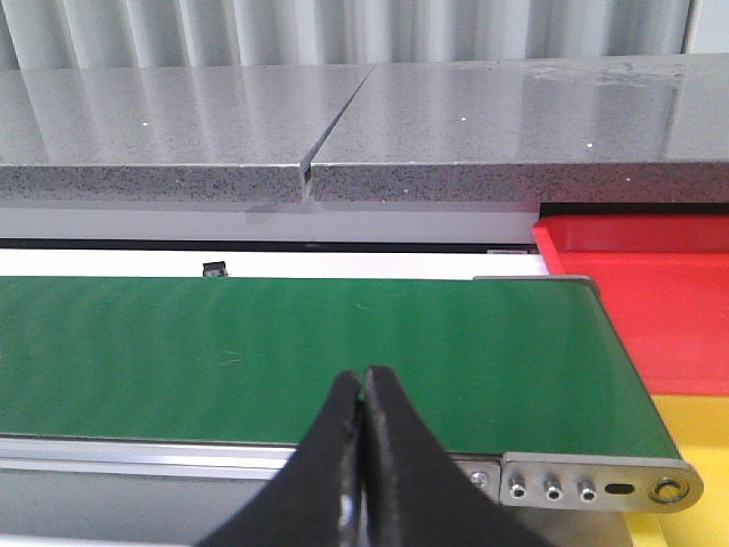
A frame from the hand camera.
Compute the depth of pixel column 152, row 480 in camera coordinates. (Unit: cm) 26.9 cm from the camera.
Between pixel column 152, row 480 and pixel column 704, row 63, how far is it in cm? It comes to 99.1 cm.
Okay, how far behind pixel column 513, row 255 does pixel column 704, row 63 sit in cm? It's 35.0 cm farther away.
